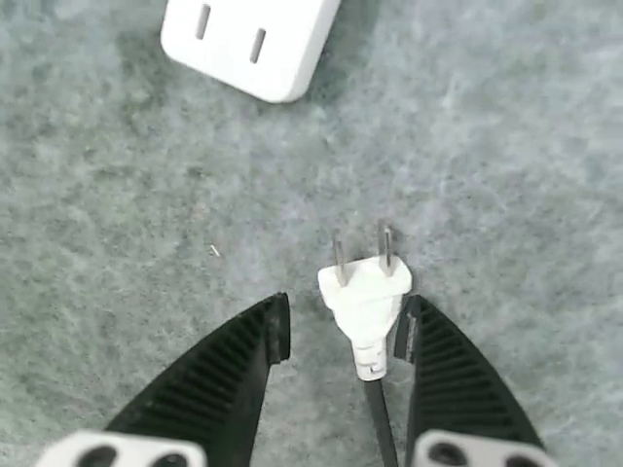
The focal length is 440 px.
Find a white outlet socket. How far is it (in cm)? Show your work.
Position in the image: (248, 40)
Edge pixels: (164, 51), (321, 51)
Apparent size = 321 - 164 = 157 px
Actual size ≈ 3.4 cm
Depth = focal length * actual size / apparent size = 440 * 3.4 / 157 = 9.5 cm
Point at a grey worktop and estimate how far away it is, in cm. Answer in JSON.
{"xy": [506, 145], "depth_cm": 11.2}
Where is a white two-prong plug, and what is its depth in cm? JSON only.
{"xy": [362, 292], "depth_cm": 12.8}
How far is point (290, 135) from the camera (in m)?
0.119
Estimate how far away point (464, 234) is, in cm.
12.4
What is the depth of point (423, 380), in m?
0.093
